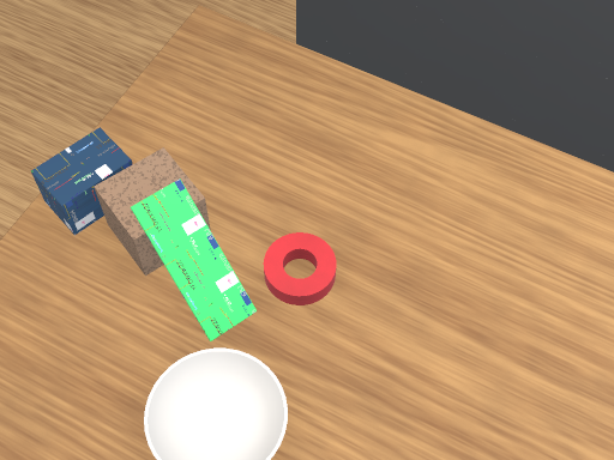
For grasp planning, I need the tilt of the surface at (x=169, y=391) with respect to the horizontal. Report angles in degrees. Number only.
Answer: 41
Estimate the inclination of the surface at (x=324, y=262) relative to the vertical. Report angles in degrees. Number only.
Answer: 90
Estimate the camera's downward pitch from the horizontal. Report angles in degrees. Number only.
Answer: 59
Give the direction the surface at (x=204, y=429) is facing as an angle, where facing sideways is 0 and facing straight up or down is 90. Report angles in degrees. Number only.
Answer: 90
